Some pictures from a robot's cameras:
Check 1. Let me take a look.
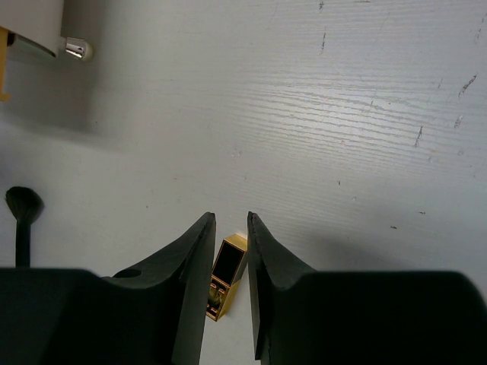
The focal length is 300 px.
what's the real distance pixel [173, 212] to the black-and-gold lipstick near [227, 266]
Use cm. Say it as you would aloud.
nine centimetres

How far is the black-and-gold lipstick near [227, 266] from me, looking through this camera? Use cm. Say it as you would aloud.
twenty-six centimetres

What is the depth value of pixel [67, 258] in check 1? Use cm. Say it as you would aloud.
thirty-eight centimetres

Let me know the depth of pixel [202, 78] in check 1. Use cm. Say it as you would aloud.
twenty-eight centimetres

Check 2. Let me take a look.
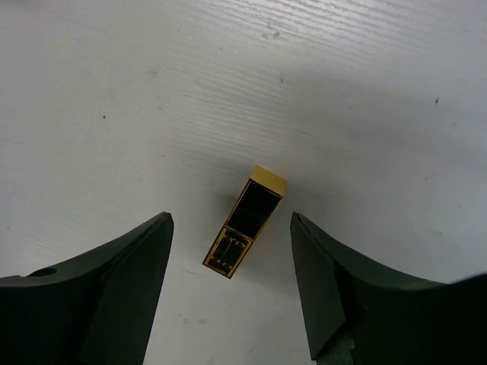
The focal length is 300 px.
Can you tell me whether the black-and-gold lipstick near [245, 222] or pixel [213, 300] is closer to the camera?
the black-and-gold lipstick near [245, 222]

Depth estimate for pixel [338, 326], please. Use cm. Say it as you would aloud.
eight centimetres

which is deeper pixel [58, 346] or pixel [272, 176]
pixel [272, 176]

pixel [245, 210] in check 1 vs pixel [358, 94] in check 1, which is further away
pixel [245, 210] in check 1

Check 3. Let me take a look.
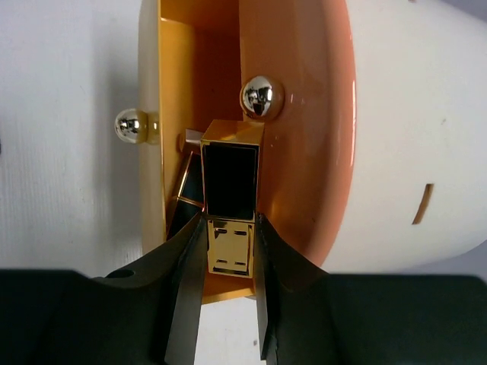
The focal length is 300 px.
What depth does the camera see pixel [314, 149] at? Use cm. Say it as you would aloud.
thirteen centimetres

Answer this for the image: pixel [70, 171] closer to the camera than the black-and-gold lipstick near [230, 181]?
no

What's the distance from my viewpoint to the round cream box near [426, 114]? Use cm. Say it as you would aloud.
fourteen centimetres

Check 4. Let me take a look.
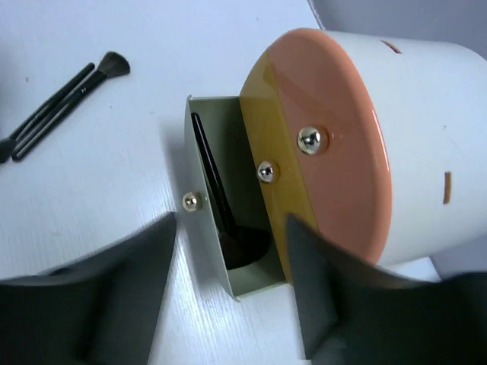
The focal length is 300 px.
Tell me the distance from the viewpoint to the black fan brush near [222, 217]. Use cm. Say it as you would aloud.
thirty-five centimetres

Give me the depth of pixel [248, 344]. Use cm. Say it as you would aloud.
thirty-six centimetres

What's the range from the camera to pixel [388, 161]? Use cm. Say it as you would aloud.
eighteen centimetres

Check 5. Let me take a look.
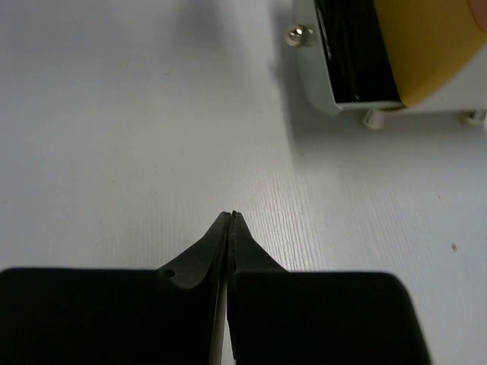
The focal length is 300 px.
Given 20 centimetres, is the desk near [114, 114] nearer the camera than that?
no

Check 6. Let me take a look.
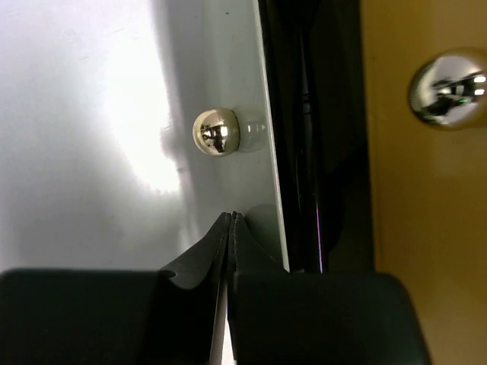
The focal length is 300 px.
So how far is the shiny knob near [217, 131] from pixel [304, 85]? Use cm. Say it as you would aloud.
four centimetres

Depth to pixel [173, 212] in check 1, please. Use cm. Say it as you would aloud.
thirty-one centimetres

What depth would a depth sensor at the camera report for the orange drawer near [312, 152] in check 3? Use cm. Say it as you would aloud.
thirteen centimetres

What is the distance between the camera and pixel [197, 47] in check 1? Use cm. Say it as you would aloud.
twenty-nine centimetres

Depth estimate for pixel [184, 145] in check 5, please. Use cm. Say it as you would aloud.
thirty-three centimetres

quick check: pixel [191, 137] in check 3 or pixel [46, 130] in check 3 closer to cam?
pixel [191, 137] in check 3

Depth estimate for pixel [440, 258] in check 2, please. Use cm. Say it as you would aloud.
nineteen centimetres

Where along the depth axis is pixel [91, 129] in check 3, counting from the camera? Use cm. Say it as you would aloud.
thirty centimetres

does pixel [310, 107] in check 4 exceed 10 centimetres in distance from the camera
yes

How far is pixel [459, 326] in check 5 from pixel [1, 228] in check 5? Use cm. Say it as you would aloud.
forty-seven centimetres

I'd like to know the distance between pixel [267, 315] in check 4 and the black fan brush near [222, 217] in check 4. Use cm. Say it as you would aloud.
fourteen centimetres

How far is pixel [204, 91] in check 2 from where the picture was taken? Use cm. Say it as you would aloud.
eighteen centimetres

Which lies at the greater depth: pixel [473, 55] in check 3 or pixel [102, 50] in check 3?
pixel [102, 50] in check 3

